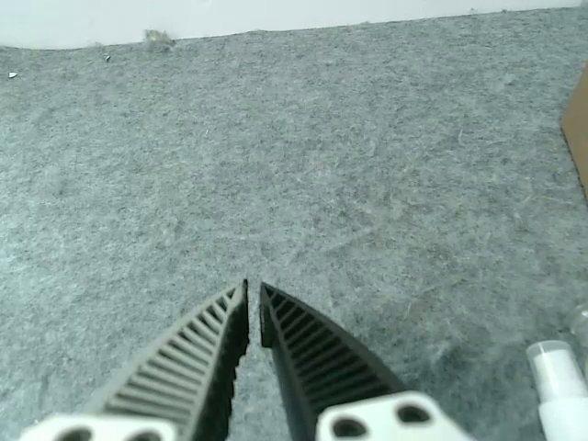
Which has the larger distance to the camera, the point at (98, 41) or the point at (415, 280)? The point at (98, 41) lies farther out.
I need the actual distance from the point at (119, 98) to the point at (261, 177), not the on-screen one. It's about 16.9 cm.
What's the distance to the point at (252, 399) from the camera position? Estimated at 18.2 cm.
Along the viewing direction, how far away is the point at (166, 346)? About 9.5 cm.
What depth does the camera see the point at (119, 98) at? It's 35.5 cm away.
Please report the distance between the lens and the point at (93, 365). Roughly 20.6 cm from the viewpoint.
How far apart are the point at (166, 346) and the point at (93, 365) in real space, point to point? Roughly 13.7 cm in a straight line.
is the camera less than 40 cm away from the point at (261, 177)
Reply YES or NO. YES
